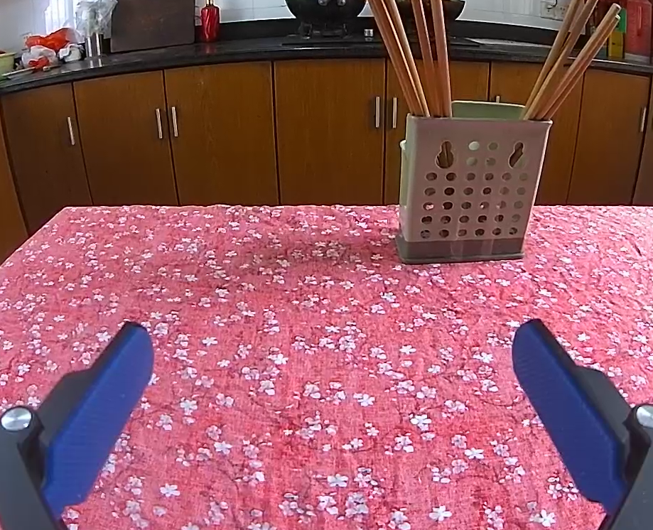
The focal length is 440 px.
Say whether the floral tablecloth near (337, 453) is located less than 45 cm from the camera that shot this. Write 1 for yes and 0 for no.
1
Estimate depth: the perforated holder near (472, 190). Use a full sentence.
The camera depth at the perforated holder near (472, 190) is 37.1 cm.
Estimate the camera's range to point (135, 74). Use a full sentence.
The distance between the lens and point (135, 74) is 128.3 cm.
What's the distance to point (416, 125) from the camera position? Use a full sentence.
Along the camera's viewing axis, point (416, 125) is 33.4 cm out.
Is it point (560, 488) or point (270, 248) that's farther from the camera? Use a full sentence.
From the camera's viewpoint, the farther of point (560, 488) and point (270, 248) is point (270, 248).
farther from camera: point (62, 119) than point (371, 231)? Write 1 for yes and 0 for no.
1
